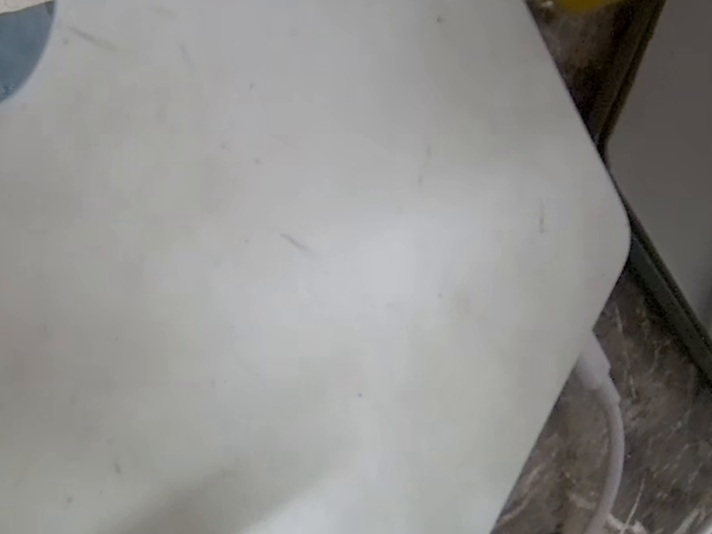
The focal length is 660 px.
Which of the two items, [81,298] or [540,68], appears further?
[540,68]

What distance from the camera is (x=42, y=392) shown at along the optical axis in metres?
0.10

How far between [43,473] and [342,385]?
6.2 cm

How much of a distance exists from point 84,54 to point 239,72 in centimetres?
2.9

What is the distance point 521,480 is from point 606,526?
0.160 ft

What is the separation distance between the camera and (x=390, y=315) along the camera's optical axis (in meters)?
0.14

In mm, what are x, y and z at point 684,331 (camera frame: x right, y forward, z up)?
(106, 246, -23)

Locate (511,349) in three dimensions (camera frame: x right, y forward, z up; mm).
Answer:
(36, 173, -20)

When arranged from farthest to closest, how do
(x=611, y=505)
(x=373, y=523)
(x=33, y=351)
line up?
(x=611, y=505), (x=373, y=523), (x=33, y=351)

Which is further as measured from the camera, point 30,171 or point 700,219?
point 700,219

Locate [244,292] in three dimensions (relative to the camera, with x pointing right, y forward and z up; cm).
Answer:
(-2.1, 12.1, -0.5)

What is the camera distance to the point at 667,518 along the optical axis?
0.25m

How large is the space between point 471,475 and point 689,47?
145 mm

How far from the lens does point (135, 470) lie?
10.4 cm

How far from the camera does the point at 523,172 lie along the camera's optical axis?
178mm

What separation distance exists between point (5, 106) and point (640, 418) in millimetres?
218

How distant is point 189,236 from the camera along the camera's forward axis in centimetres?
11.4

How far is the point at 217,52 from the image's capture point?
0.397 ft

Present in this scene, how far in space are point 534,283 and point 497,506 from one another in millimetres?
53

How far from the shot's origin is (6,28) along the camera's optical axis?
0.10 m

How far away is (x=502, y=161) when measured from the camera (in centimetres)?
17.3

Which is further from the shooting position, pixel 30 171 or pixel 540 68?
pixel 540 68

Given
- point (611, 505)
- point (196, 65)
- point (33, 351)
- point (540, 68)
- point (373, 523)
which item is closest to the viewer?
point (33, 351)
